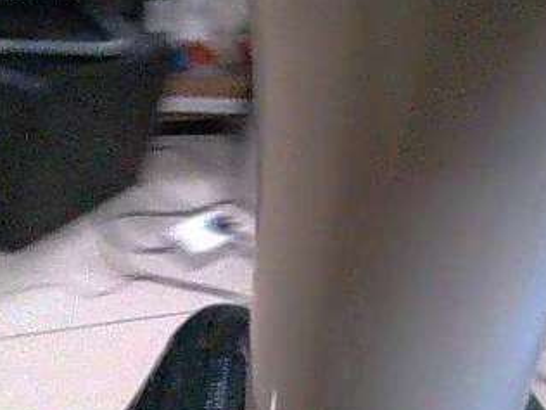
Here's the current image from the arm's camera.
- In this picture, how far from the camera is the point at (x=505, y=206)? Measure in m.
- Around 0.045 metres.
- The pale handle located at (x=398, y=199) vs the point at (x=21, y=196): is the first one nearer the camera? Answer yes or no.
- Yes.
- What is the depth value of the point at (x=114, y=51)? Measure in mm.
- Roughly 1053 millimetres.
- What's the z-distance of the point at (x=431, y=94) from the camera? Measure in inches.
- Its depth is about 1.7 inches.
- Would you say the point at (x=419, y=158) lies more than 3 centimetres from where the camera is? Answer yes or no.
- Yes.
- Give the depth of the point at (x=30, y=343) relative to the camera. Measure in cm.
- The depth is 92.3 centimetres.
